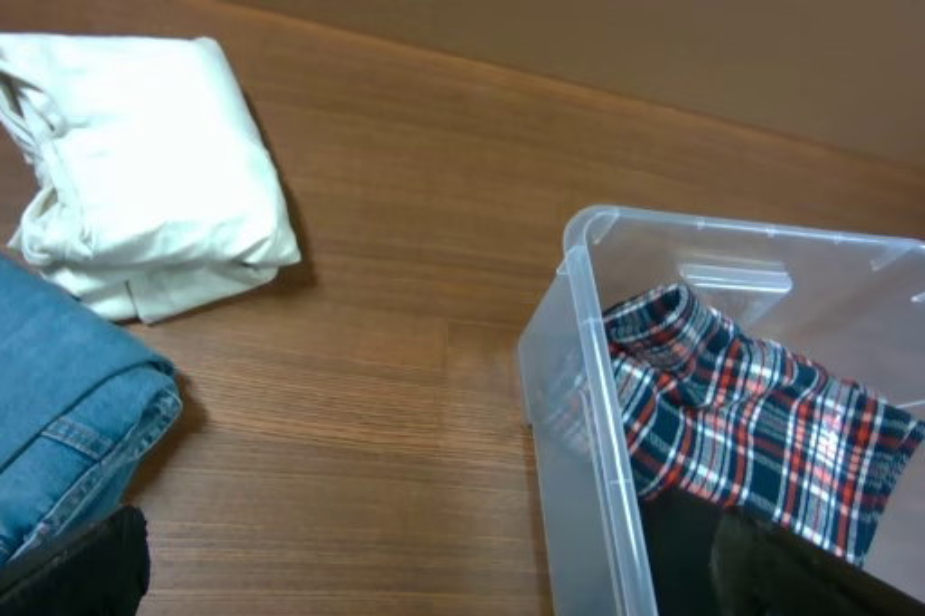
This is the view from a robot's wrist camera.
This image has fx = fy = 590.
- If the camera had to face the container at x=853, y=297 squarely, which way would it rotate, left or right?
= right
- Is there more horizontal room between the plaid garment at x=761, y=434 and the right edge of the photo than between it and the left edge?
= no
